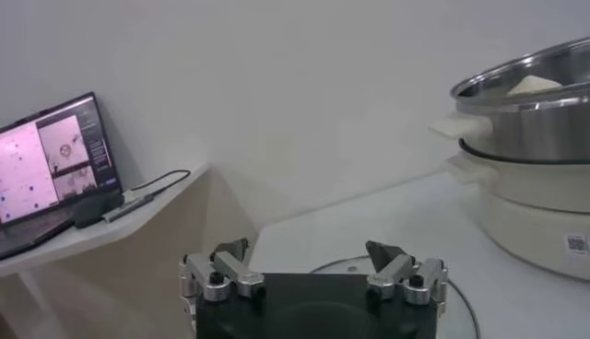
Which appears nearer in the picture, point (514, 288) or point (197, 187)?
point (514, 288)

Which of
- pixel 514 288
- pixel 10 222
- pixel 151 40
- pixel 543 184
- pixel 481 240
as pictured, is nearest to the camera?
pixel 543 184

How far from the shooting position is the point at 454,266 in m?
0.423

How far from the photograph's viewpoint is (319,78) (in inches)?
26.47

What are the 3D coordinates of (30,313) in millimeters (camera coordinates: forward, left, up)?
(922, 814, -437)

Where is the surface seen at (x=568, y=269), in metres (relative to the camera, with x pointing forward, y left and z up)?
(0.332, -0.301, -0.109)

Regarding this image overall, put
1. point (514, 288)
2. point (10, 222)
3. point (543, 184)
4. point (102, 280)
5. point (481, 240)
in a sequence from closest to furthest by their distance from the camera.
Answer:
point (543, 184), point (514, 288), point (481, 240), point (10, 222), point (102, 280)

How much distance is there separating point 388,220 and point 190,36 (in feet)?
1.898

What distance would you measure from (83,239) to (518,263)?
59.1 cm

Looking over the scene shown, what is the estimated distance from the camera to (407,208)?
24.00 inches

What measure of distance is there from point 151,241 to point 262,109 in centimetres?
47.5

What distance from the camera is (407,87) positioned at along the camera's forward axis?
663 mm

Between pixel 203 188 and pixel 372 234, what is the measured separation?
1.426 ft

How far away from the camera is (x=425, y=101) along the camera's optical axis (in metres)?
0.667

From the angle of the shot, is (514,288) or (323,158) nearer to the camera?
(514,288)

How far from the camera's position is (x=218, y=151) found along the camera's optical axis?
737 mm

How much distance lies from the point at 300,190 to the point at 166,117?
368 mm

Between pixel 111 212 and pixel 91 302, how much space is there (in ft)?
1.976

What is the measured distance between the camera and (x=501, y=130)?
32.1 cm

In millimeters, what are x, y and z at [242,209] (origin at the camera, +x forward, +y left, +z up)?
(775, 136, -99)

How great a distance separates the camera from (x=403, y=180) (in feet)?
2.364

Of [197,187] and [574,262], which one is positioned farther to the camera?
[197,187]

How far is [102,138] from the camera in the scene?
2.349 feet
